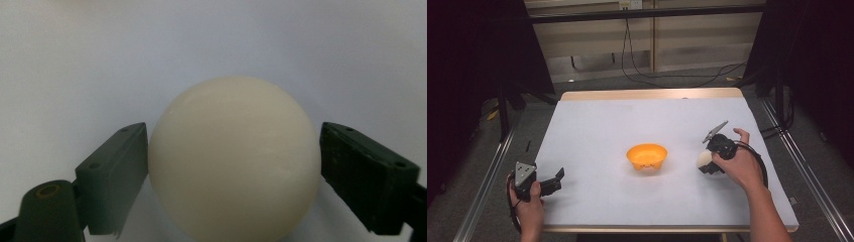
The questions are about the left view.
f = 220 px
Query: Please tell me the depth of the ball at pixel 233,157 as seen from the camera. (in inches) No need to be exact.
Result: about 3in
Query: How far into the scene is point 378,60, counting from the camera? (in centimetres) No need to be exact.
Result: about 12cm
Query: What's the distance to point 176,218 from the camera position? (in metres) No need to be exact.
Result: about 0.08m
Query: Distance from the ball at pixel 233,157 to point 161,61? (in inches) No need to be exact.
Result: about 3in
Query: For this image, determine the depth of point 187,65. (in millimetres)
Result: about 120mm
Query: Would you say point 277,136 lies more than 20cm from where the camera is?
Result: no
